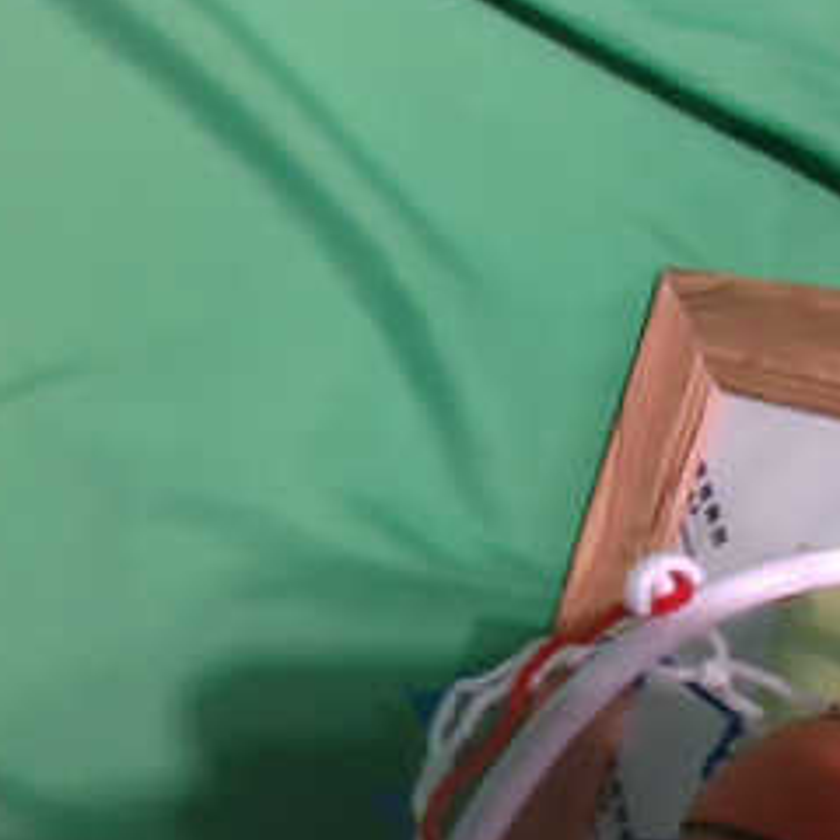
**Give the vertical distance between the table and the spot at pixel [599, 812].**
20 millimeters.

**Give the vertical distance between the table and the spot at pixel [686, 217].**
0 millimeters.

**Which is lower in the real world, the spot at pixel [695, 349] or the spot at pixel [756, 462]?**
The spot at pixel [695, 349].

